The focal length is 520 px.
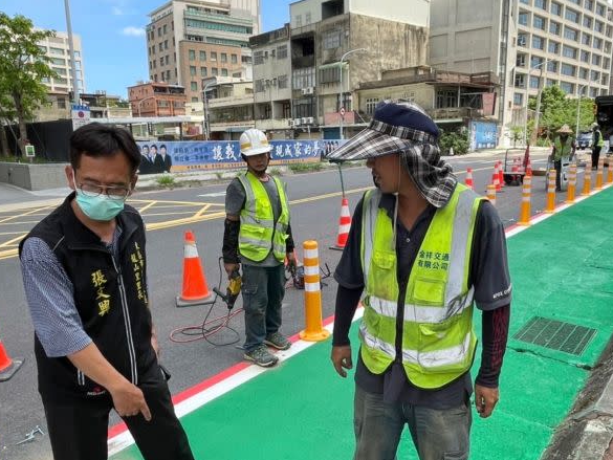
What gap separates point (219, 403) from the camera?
387cm

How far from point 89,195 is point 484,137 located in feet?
176

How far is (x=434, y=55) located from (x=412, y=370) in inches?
2881

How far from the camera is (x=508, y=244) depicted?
8356mm

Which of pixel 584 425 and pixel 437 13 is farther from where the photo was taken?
pixel 437 13

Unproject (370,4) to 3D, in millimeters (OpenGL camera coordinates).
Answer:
(7443, 25863, -61077)

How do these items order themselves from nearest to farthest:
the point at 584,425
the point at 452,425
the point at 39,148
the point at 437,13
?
the point at 452,425, the point at 584,425, the point at 39,148, the point at 437,13

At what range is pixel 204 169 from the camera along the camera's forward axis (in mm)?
24611

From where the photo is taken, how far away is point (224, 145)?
25066mm

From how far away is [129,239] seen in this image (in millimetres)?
2303

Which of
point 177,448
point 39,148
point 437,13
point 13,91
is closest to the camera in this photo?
point 177,448

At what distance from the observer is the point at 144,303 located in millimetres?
2417

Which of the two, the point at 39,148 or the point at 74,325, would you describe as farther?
the point at 39,148

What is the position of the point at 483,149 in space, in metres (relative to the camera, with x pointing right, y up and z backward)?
(17.87, 8.12, -51.79)

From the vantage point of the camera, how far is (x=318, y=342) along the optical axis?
16.2ft

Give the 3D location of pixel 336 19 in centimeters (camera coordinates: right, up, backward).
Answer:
(353, 2381, -6034)

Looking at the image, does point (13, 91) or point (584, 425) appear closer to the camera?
point (584, 425)

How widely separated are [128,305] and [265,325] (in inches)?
98.7

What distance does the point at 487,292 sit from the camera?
6.19ft

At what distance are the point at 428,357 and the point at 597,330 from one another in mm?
3967

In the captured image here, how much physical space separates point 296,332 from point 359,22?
195ft

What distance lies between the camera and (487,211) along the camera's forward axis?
75.7 inches

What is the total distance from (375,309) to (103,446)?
1344 mm
